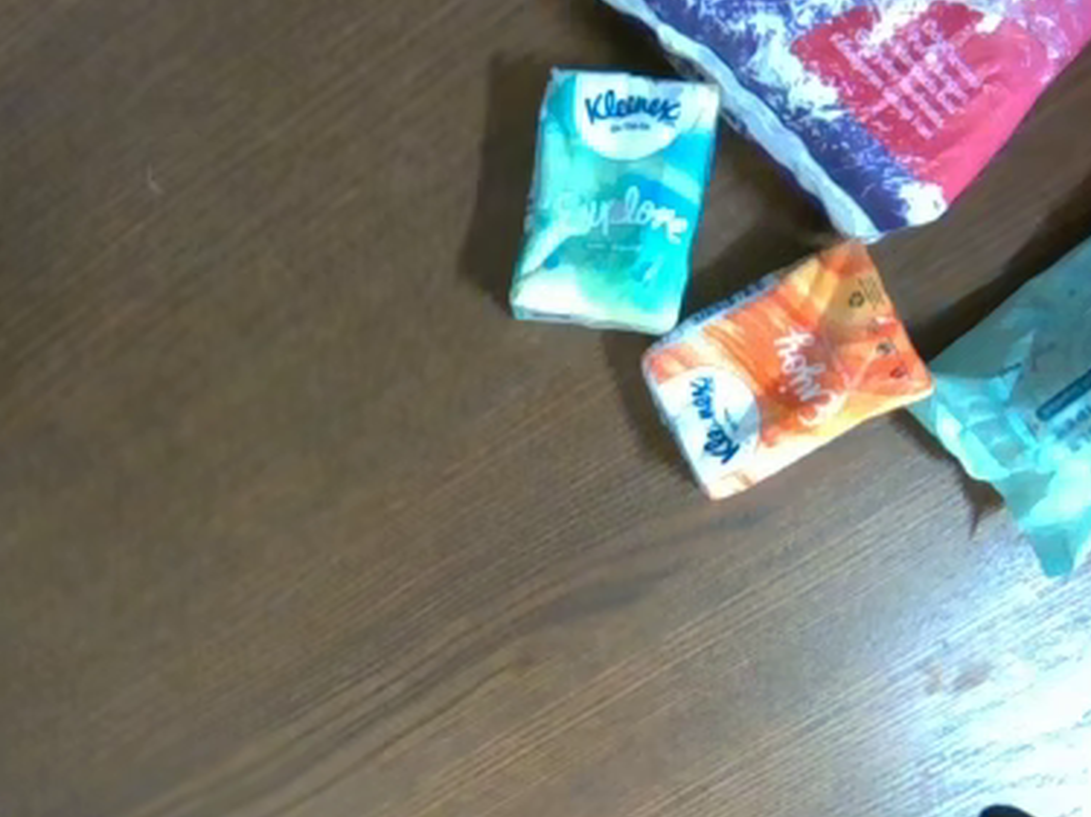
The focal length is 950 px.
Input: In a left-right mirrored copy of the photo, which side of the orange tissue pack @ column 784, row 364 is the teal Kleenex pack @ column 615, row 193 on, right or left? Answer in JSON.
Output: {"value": "right"}
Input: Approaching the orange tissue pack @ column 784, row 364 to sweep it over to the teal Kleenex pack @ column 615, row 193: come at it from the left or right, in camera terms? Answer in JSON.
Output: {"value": "right"}
